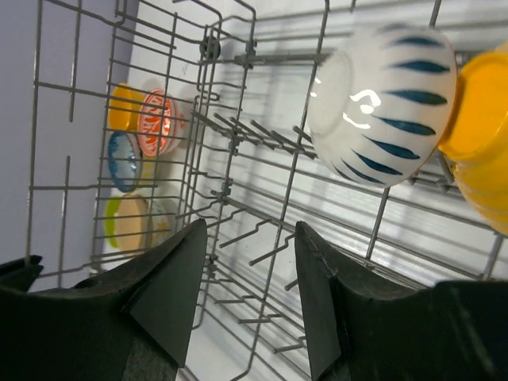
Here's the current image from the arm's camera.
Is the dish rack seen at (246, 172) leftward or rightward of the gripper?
Left, I think.

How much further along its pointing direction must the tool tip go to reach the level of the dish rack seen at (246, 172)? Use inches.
Approximately 8.8 inches.

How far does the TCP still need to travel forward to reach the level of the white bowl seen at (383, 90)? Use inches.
It's 2.8 inches.

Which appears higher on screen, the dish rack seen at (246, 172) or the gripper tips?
In the photo, the dish rack seen at (246, 172) appears higher than the gripper tips.

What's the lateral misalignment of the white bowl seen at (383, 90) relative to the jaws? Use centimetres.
Roughly 7.3 centimetres right for the white bowl seen at (383, 90).

